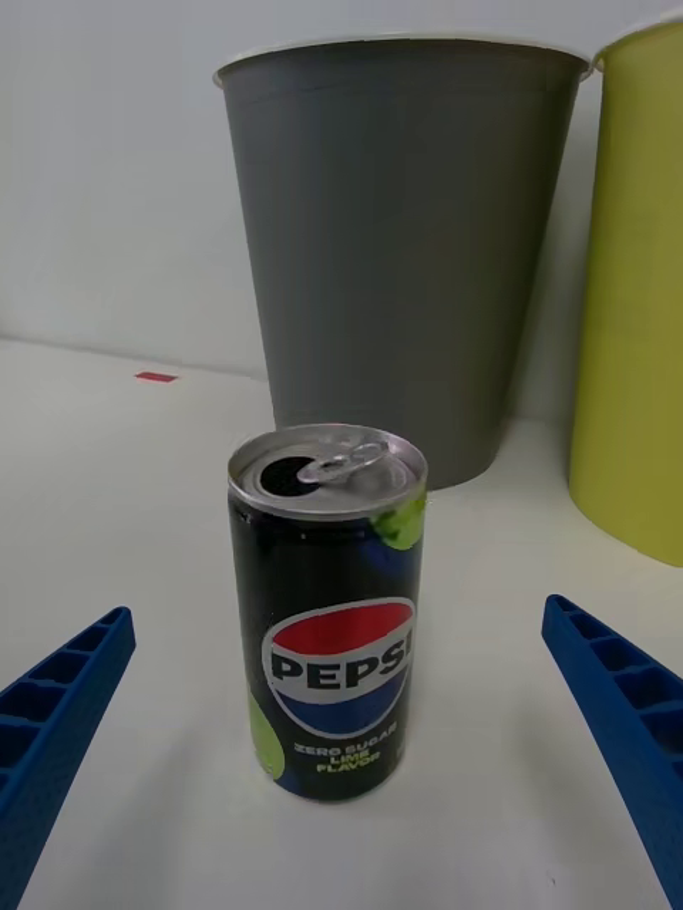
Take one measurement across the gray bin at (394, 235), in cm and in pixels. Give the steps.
Physical size ≈ 17.0 cm
Edge pixels: (243, 210), (533, 277)
Size in pixels = √((533 − 243)² + (277 − 210)²) = 298 px
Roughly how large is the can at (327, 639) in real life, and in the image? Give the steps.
Physical size ≈ 11.1 cm
Edge pixels: (327, 424), (327, 799)
Size in pixels = 799 − 424 = 375 px
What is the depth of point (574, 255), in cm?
40.4
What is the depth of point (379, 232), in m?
0.272
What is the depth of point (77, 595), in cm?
25.6
